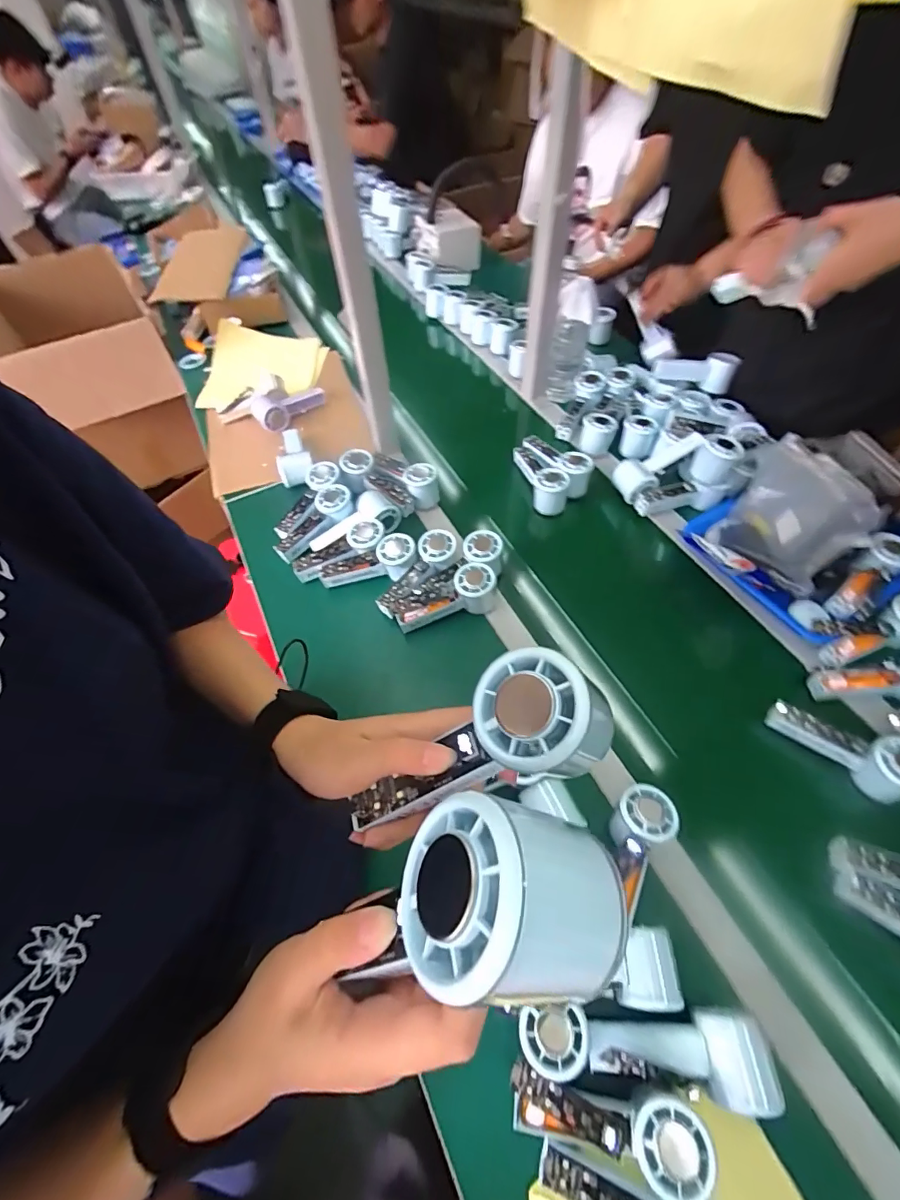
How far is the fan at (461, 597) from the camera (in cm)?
67.6
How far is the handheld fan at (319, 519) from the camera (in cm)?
75.6
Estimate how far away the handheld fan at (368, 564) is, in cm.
71.2
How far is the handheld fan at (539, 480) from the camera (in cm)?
80.6
